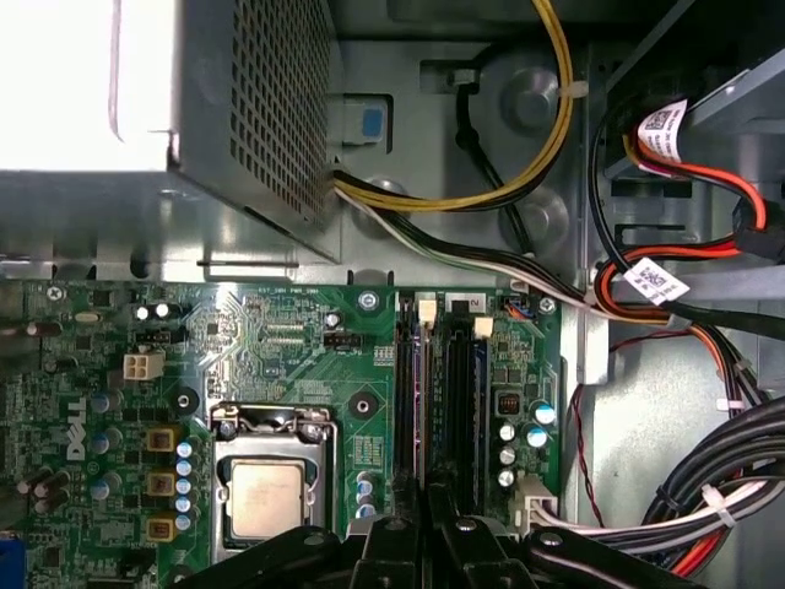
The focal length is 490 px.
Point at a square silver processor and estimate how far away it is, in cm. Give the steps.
Pixel: (268, 490)
Edges: (229, 499), (304, 499)
Size in pixels = 304 - 229 = 75 px
Real size ≈ 3.0 cm
Depth = focal length · real size / size in pixels = 490 · 3.0 / 75 = 19.6 cm
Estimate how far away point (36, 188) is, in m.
0.07
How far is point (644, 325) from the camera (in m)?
0.21
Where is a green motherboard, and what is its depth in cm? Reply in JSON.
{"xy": [167, 408], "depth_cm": 20.2}
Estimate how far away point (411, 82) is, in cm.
21.0
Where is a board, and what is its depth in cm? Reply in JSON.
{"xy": [260, 344], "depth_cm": 20.1}
